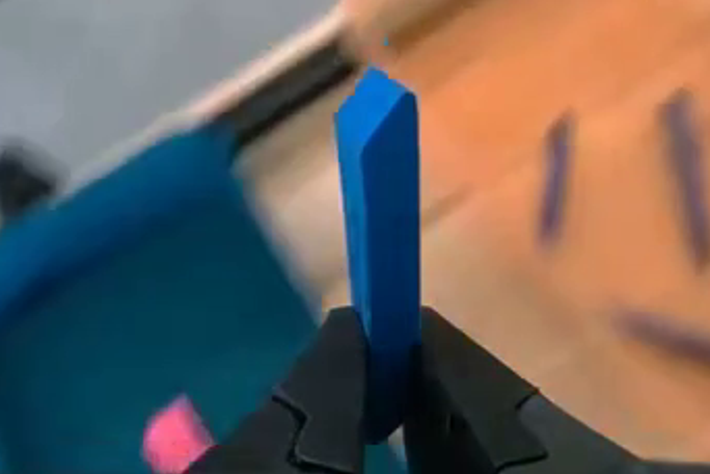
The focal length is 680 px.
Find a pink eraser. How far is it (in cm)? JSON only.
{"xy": [177, 439], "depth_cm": 31.2}
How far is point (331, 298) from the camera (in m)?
0.335
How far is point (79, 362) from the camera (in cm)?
34.4
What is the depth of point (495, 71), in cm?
36.5
